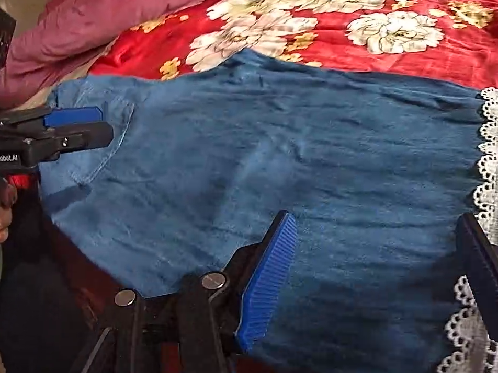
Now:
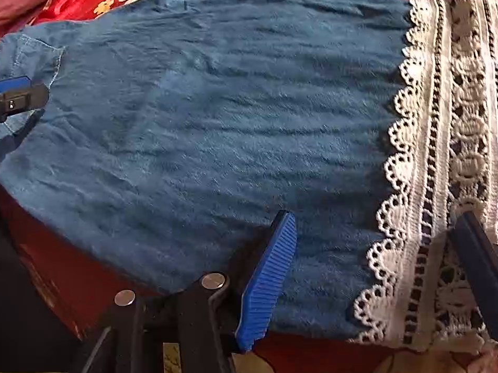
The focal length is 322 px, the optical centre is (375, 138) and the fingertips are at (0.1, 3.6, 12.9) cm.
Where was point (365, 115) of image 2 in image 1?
[448, 210]
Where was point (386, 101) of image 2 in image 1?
[466, 195]
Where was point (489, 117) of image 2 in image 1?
out of view
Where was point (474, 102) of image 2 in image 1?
out of view
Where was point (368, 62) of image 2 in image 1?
[448, 158]
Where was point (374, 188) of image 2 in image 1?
[455, 269]
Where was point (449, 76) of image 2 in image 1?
out of view
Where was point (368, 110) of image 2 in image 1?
[450, 205]
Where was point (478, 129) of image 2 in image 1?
out of view
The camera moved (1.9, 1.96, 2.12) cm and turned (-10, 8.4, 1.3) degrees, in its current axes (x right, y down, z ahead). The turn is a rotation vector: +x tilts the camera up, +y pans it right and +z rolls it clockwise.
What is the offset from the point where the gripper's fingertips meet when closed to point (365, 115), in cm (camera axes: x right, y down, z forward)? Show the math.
Same point in image 1: (448, 210)
Lens distortion: too large to triangulate
Depth by eye ~ 15.0 cm
Right of the camera = (x - centre x) * depth / focal length = (365 - 375) * 15.0 / 322 = -0.5 cm
Down from the camera = (y - centre y) * depth / focal length = (115 - 138) * 15.0 / 322 = -1.1 cm
From the fingertips = (right, down, depth) - fingertips = (-0.5, -1.1, 15.0) - (0.1, 3.6, 12.9) = (-0.6, -4.7, 2.1) cm
Would closing now pinch that exact spot? no
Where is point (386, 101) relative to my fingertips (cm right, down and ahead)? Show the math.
Same point in image 1: (466, 195)
Lens distortion: too large to triangulate
Depth by eye ~ 15.5 cm
Right of the camera = (x - centre x) * depth / focal length = (386 - 375) * 15.5 / 322 = 0.5 cm
Down from the camera = (y - centre y) * depth / focal length = (101 - 138) * 15.5 / 322 = -1.8 cm
From the fingertips = (right, down, depth) - fingertips = (0.5, -1.8, 15.5) - (0.1, 3.6, 12.9) = (0.4, -5.4, 2.6) cm
Would closing now pinch that exact spot? no
